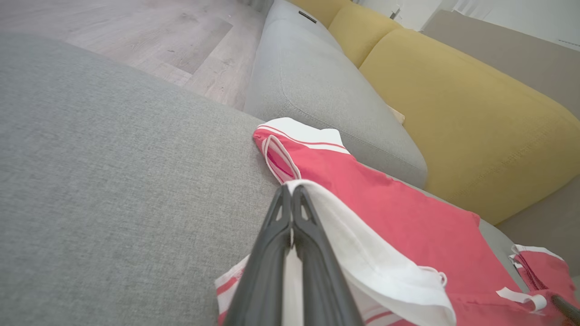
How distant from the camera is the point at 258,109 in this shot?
22.10 inches

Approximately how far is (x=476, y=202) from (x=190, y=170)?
2.650 ft

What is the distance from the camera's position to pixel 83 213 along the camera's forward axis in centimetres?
12.3

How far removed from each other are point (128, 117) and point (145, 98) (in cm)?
4.1

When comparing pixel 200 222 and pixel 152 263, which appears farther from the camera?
pixel 200 222

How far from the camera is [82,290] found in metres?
0.10

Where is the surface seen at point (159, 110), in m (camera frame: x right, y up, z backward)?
(-0.130, 0.062, -0.219)

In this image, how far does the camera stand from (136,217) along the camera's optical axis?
0.445 ft

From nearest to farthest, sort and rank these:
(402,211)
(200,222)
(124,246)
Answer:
1. (124,246)
2. (200,222)
3. (402,211)

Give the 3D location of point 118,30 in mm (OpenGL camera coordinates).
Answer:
(-786, 652, -974)

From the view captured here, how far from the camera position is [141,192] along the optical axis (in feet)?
0.49

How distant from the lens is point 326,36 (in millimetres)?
1547

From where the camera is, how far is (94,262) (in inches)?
4.34

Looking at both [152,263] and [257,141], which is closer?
[152,263]

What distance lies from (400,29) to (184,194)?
5.178 feet

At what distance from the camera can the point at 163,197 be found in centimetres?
15.3

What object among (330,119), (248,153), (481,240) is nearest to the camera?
(248,153)

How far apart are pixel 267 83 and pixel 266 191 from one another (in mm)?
482

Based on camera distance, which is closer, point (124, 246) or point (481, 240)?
point (124, 246)

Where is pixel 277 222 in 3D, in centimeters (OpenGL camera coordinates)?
(-0.4, -1.8, -8.1)

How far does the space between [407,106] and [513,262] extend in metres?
0.72

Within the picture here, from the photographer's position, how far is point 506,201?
2.133ft

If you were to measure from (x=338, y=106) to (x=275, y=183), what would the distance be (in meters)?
0.42
